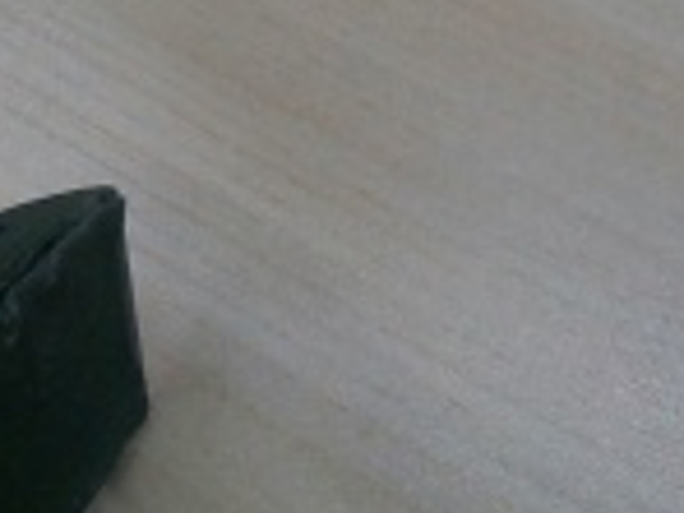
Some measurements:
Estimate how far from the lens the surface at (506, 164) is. The surface at (506, 164) sits about 4.3 in away.
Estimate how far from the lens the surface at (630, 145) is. The surface at (630, 145) sits about 4.2 in away.
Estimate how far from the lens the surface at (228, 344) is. The surface at (228, 344) sits about 4.2 in away.
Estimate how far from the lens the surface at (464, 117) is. The surface at (464, 117) sits about 4.4 in away.
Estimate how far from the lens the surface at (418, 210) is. The surface at (418, 210) sits about 4.3 in away.
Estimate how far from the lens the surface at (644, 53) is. The surface at (644, 53) sits about 4.4 in away.
